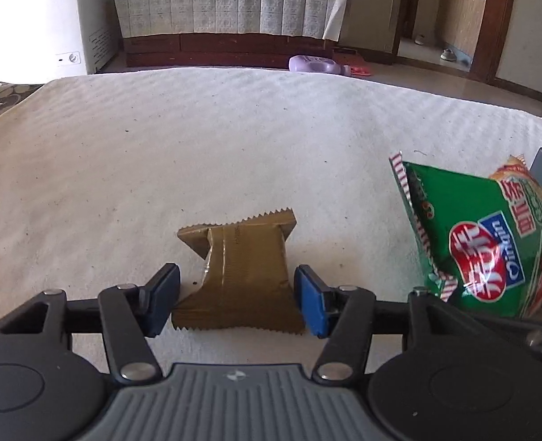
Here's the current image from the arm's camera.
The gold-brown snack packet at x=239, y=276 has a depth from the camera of 14 centimetres.
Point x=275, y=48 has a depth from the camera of 159 centimetres.
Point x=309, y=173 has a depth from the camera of 24 centimetres.
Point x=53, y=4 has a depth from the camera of 108 centimetres.
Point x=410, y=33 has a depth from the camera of 282 centimetres.
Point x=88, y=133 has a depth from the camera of 26 centimetres.
